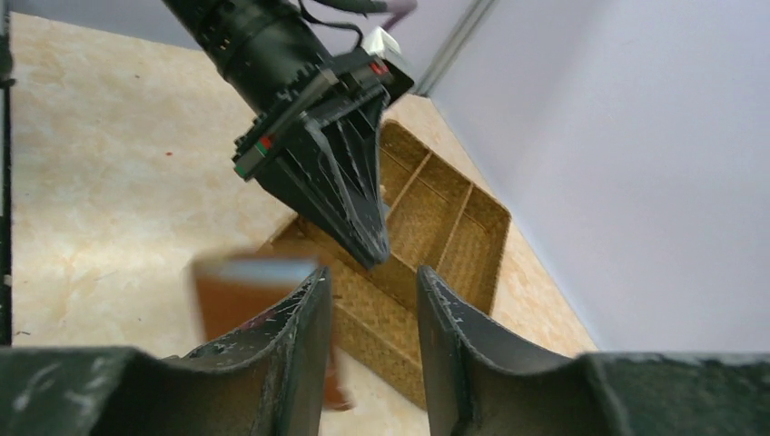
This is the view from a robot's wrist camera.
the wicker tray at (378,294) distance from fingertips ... 0.33 m.
